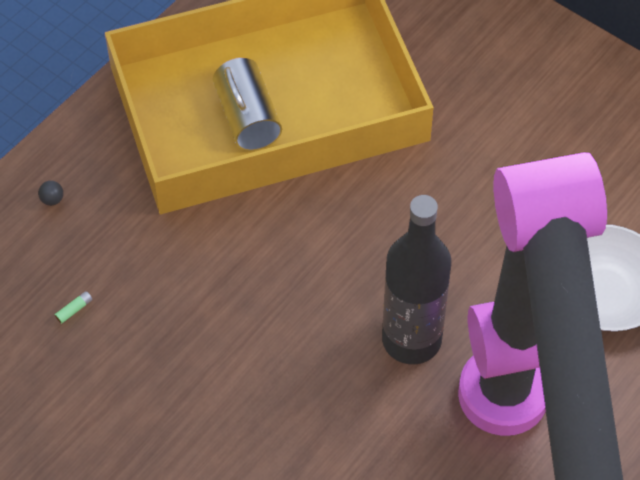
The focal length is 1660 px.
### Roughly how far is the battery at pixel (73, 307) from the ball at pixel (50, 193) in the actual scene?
around 17 centimetres

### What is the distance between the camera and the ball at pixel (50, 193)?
around 217 centimetres

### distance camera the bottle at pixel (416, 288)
around 191 centimetres

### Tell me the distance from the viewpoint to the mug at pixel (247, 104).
around 220 centimetres

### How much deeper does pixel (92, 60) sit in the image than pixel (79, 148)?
around 105 centimetres

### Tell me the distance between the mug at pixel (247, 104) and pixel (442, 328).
around 41 centimetres

